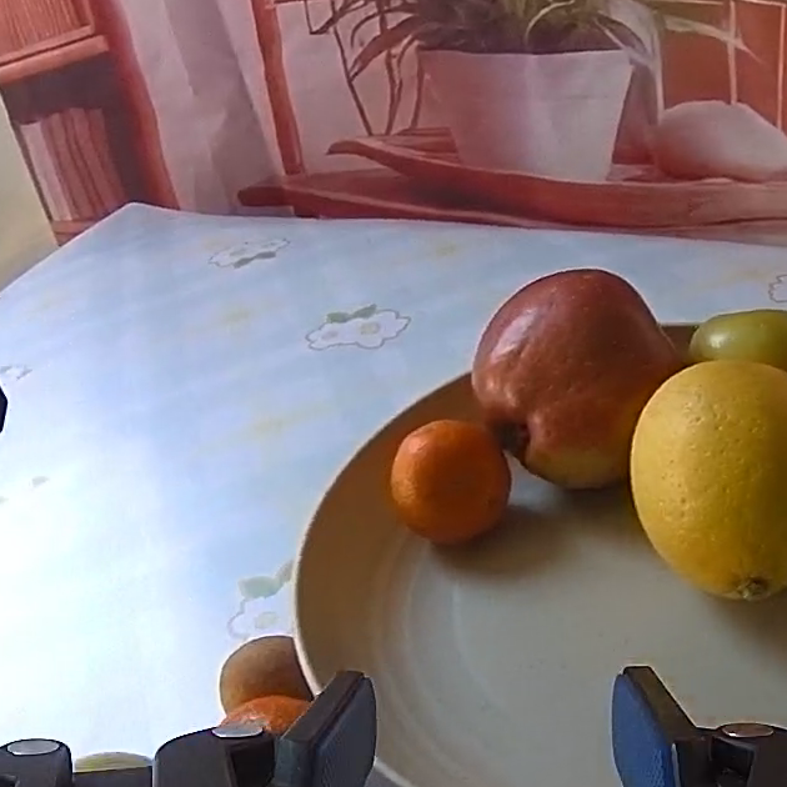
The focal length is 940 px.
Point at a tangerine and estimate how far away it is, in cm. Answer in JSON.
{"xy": [449, 472], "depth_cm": 26.6}
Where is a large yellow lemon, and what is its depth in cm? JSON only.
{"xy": [733, 445], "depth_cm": 21.7}
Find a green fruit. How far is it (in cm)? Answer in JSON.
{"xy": [775, 337], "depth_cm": 26.4}
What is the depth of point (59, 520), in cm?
33.5
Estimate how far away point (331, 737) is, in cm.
10.9
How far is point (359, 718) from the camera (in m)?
0.125
